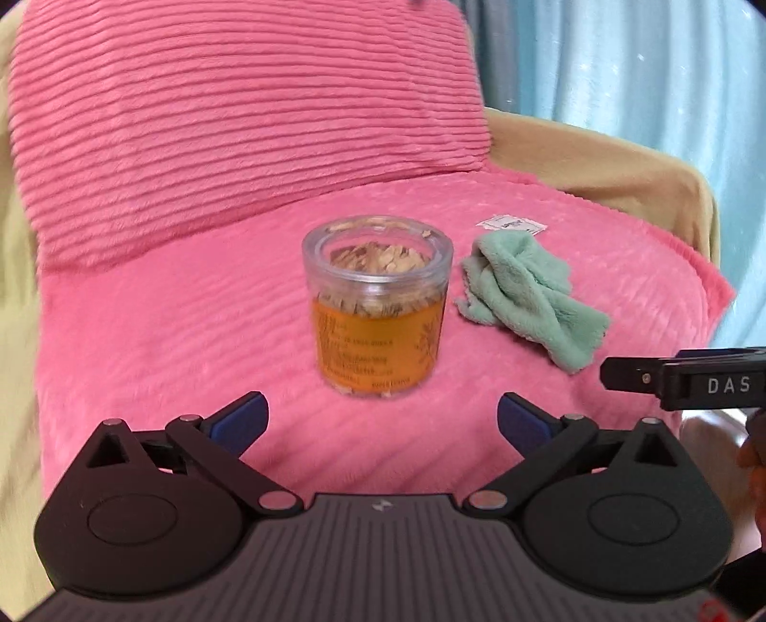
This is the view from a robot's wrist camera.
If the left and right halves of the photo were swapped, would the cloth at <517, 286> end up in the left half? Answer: Yes.
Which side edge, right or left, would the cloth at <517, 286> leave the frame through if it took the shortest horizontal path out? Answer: Right.
